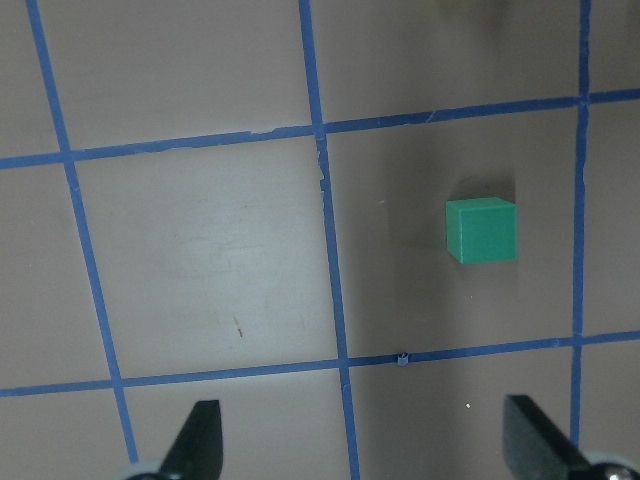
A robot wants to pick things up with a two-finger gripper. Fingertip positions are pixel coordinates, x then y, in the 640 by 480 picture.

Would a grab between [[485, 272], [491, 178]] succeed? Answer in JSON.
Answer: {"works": true}

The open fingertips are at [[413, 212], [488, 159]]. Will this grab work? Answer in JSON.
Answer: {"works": false, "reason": "slips"}

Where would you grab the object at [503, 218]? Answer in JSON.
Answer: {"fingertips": [[439, 250], [514, 200]]}

